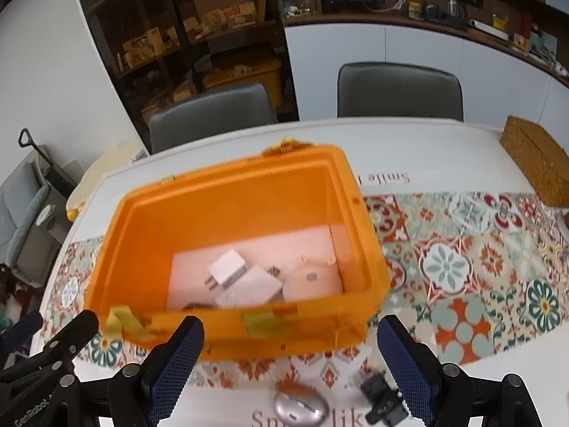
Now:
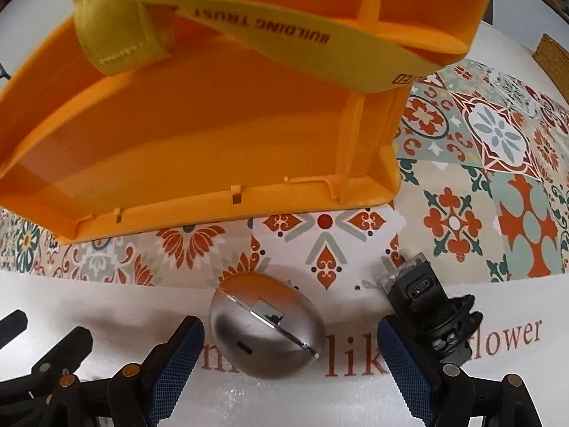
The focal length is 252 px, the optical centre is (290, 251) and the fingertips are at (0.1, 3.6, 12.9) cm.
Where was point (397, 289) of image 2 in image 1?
[363, 387]
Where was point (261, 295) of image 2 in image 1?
[296, 392]
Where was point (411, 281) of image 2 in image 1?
[370, 383]
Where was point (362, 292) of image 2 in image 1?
[348, 388]
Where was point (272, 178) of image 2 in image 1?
[301, 337]
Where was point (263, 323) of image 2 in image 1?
[299, 405]
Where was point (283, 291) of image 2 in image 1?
[308, 390]
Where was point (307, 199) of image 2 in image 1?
[319, 345]
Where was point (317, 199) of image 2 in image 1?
[324, 345]
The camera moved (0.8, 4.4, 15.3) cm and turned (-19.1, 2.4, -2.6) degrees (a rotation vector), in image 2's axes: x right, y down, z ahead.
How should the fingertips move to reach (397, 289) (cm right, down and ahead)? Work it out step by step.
In image 1: (363, 387)
Lens distortion: too large to triangulate
Estimated depth: about 12.0 cm
Right of the camera: about 5.5 cm
Down from the camera: about 2.0 cm
From the fingertips = (right, down, depth) - fingertips = (5.5, 2.0, 12.0) - (0.1, 3.6, 12.9) = (5.4, -1.6, -0.9) cm
Would closing now pinch that exact spot? no
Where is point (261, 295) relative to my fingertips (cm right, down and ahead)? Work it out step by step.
In image 1: (296, 392)
Lens distortion: too large to triangulate
Estimated depth: about 11.8 cm
Right of the camera = (x - centre x) * depth / focal length = (261 - 290) * 11.8 / 252 = -1.4 cm
Down from the camera = (y - centre y) * depth / focal length = (295 - 251) * 11.8 / 252 = 2.1 cm
From the fingertips = (right, down, depth) - fingertips = (-1.4, 2.1, 11.8) - (0.1, 3.6, 12.9) = (-1.5, -1.5, -1.1) cm
Would closing now pinch that exact spot? maybe
